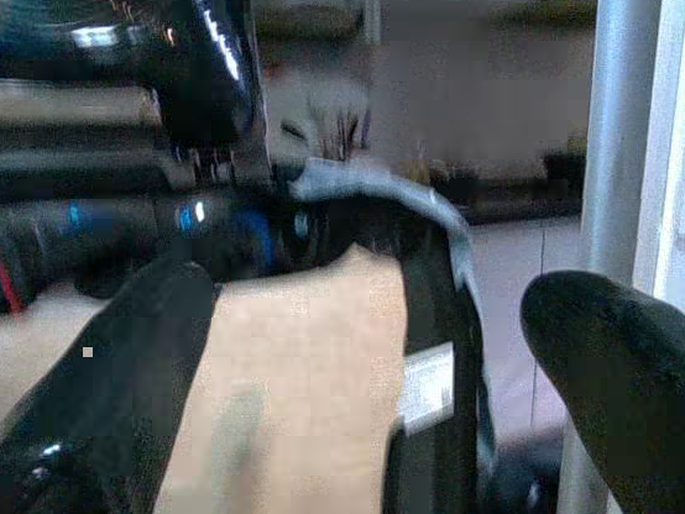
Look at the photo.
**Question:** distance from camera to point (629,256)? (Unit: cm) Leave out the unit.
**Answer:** 29.4

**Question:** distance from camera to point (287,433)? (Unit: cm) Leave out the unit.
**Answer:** 27.6

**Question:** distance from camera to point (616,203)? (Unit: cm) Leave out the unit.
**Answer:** 29.6

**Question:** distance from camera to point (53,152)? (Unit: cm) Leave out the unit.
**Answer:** 50.8

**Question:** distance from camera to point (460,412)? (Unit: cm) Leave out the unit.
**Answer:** 33.3

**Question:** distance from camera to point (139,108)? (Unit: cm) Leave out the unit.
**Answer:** 52.2

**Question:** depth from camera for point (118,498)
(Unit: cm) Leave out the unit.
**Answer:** 6.2

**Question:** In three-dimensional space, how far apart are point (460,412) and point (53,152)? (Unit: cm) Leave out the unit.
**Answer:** 46.5

